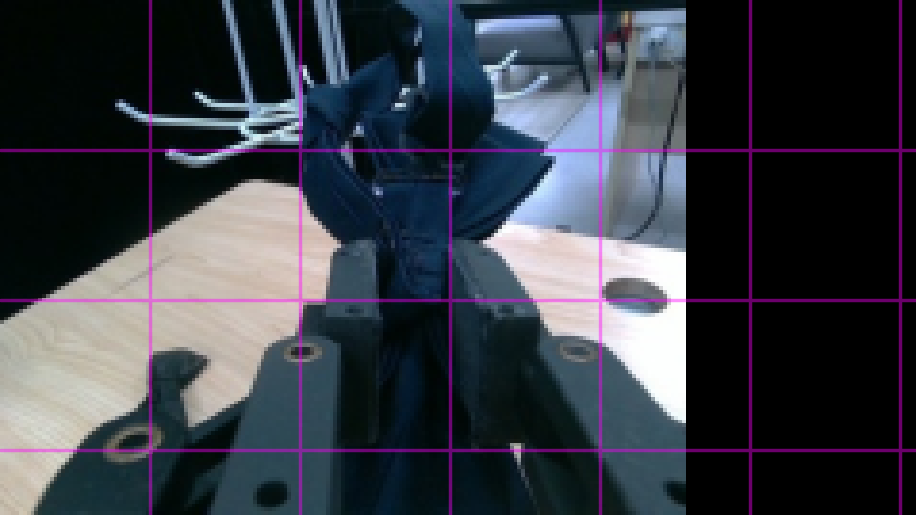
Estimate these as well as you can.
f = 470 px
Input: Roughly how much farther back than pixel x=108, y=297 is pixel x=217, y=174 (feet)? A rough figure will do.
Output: 3 feet
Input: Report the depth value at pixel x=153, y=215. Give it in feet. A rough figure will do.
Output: 4 feet
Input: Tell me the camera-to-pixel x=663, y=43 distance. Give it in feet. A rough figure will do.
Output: 4 feet
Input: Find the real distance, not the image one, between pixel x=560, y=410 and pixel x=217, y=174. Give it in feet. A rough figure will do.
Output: 5 feet
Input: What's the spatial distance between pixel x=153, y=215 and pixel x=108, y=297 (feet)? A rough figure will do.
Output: 3 feet
